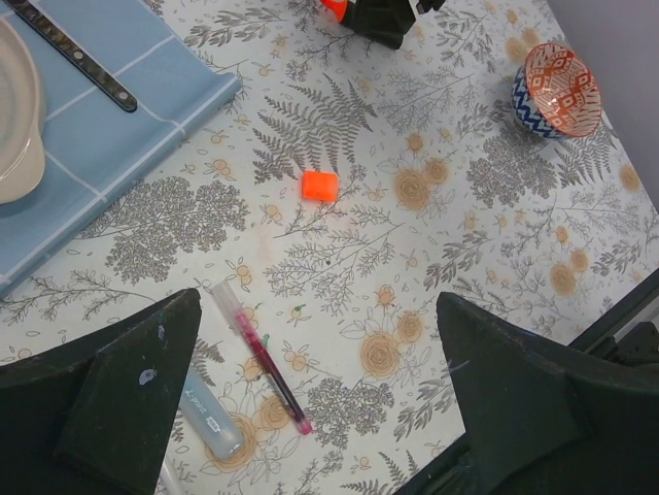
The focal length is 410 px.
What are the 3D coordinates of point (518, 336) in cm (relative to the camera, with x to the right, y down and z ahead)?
(4.8, 2.1, 9.8)

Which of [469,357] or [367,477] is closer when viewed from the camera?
[469,357]

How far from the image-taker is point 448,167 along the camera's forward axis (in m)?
0.445

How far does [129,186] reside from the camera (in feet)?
1.030

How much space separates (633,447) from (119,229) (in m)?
0.330

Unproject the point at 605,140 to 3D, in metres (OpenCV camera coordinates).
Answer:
(0.398, -0.154, 0.558)

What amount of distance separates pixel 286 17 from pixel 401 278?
0.291 metres

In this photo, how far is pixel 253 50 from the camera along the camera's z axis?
39.0cm

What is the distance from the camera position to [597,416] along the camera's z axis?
6.3cm

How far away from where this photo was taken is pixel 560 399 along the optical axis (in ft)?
0.237

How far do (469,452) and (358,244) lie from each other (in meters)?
0.226

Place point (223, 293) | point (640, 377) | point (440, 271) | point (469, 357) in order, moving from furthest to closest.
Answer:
point (440, 271) > point (223, 293) > point (469, 357) > point (640, 377)

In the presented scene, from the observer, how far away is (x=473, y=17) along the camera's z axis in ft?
1.681

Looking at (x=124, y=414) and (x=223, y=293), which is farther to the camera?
(x=223, y=293)

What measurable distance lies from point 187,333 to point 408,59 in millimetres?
430

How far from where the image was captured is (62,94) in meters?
0.315

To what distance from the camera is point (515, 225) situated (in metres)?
0.463

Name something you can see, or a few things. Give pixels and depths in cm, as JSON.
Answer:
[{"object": "pale plate", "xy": [16, 125], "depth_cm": 28.5}, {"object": "small patterned bowl", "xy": [556, 91], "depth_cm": 50.6}, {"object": "orange cap", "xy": [320, 187], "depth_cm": 37.0}, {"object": "light-blue marker", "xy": [212, 419], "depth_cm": 29.7}, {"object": "blue mat", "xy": [124, 113], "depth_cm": 33.0}, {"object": "maroon pen", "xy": [258, 357], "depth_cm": 32.6}]
